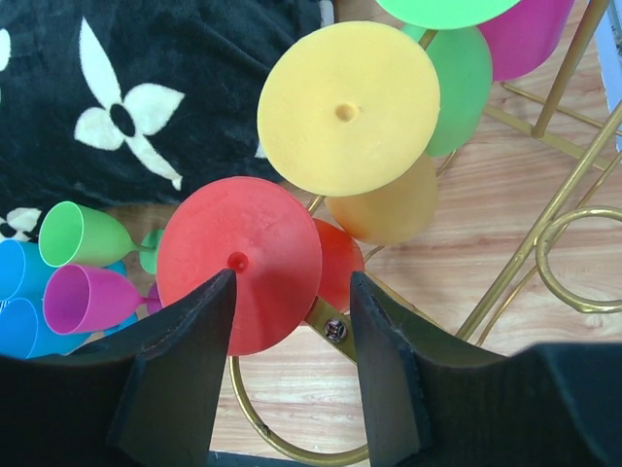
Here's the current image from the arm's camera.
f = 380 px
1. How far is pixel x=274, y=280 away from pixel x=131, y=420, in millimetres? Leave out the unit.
93
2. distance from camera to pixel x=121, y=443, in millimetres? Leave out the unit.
62
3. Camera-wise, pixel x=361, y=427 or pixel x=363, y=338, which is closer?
pixel x=363, y=338
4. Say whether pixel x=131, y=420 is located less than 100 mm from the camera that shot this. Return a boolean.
True
